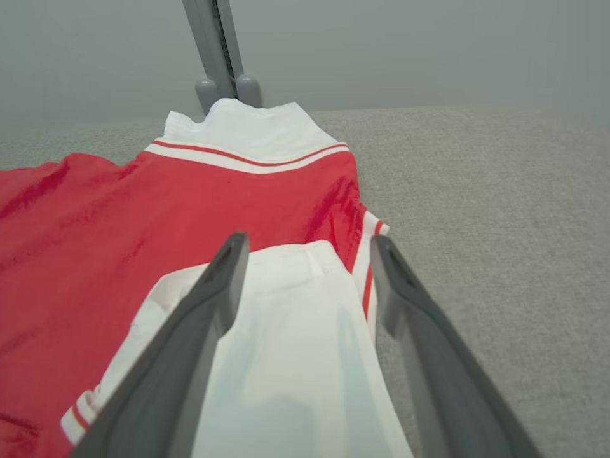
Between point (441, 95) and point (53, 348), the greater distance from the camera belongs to point (441, 95).
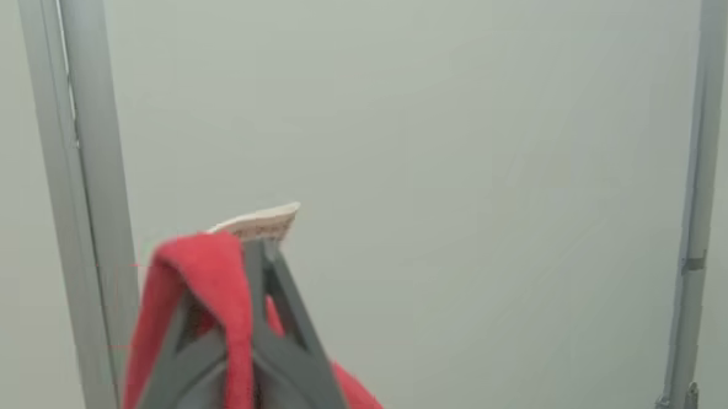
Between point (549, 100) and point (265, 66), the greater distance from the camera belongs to point (549, 100).
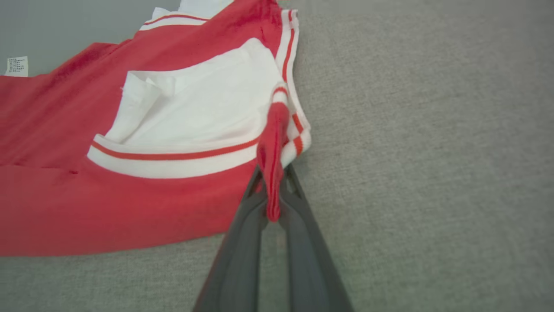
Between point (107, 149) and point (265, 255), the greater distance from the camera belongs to point (107, 149).
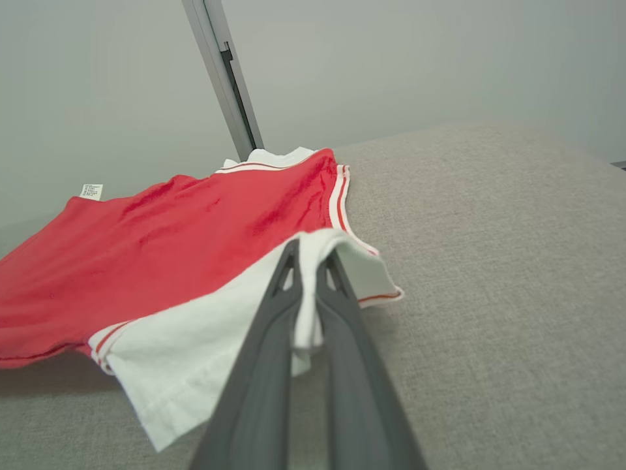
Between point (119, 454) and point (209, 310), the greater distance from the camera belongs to point (119, 454).
